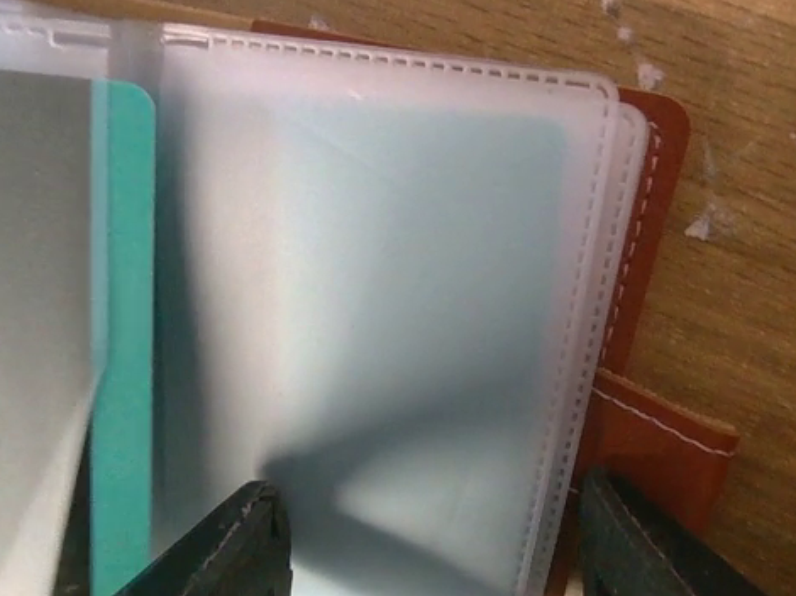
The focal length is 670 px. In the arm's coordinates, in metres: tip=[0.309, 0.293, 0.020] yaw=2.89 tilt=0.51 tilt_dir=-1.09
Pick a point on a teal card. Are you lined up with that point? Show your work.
Teal card: at (127, 302)
Spot straight below the gripper: (443, 505)
Offset right in the image ~ -0.035 m
Offset up in the image ~ 0.032 m
Image right, in the arm's axes = (cos(yaw), sin(yaw)) = (cos(2.89), sin(2.89)) = (-0.969, 0.249)
Image up, in the arm's axes = (-sin(yaw), cos(yaw)) = (-0.249, -0.969)
Move = offset right * image right + offset up * image up = -0.035 * (-0.969, 0.249) + 0.032 * (-0.249, -0.969) = (0.026, -0.040) m
Goal = tip + move = (0.309, 0.293) + (0.026, -0.040) = (0.335, 0.253) m
Length of the move = sqrt(0.026**2 + (-0.040)**2) = 0.048 m
Lined up (within 0.02 m)? 0.048 >= 0.02, so no
